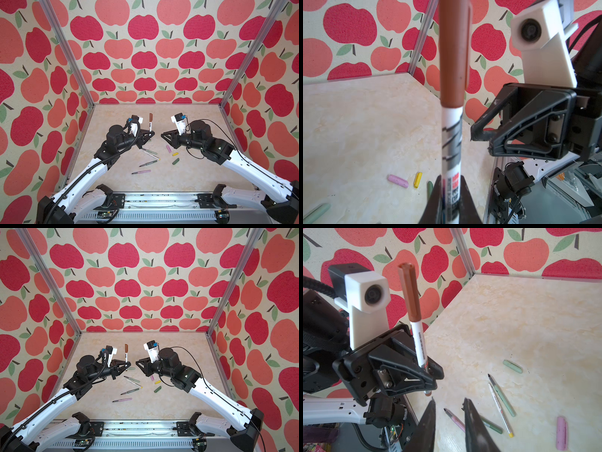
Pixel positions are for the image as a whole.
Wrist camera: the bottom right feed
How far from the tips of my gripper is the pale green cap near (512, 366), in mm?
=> 346 millimetres
